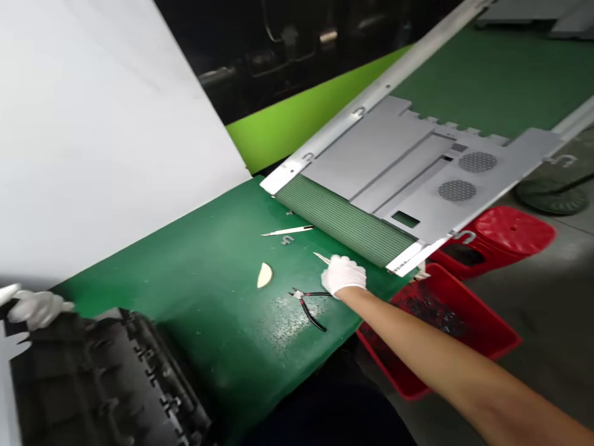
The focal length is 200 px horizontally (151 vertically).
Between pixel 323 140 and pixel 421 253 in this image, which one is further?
pixel 323 140

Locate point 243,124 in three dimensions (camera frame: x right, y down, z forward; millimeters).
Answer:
(-194, -481, 728)

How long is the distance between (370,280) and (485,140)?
1.663ft

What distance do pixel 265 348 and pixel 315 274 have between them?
25.9 centimetres

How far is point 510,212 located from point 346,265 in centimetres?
102.4

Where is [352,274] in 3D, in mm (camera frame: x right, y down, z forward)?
(130, 162, 462)

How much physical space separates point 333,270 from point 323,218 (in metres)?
0.185

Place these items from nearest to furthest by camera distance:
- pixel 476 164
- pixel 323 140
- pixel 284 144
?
pixel 476 164, pixel 323 140, pixel 284 144

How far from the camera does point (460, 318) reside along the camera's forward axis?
1.097m

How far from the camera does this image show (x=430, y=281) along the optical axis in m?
1.135

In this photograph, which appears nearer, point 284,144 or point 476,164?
point 476,164

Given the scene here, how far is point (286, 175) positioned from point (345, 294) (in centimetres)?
45.0

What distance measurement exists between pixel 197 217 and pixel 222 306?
1.261ft

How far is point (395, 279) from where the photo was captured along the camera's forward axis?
51.8 cm

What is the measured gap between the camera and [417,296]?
1192 millimetres

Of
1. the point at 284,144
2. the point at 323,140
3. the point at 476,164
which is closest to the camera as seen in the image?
the point at 476,164

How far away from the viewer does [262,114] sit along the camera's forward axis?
745 millimetres

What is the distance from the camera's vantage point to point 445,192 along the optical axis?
16.31 inches

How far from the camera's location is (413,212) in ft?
1.396

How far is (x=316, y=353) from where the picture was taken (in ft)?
1.504

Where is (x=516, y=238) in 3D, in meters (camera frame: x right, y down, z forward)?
(0.996, 0.091, 0.884)

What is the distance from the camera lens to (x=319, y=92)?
79.5cm
